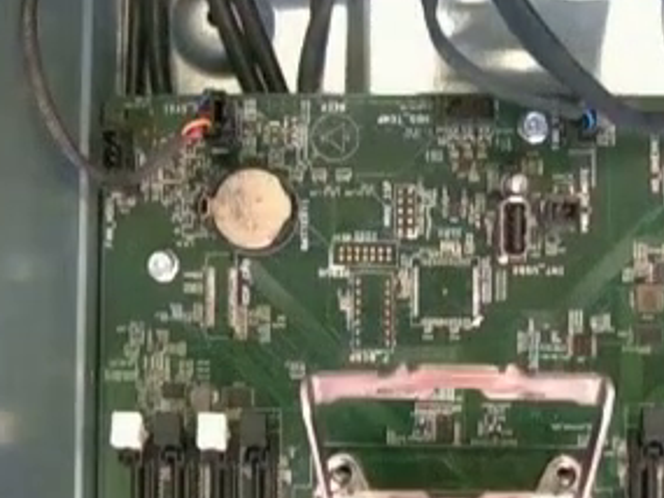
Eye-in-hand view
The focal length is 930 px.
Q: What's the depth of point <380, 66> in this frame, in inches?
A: ~9.9 in
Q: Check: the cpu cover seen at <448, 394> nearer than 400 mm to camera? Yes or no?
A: yes
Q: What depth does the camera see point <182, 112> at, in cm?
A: ~24.3 cm
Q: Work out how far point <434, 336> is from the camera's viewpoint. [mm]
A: ~232 mm
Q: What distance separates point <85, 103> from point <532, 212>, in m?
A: ~0.115 m
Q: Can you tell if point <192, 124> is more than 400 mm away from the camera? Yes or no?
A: no
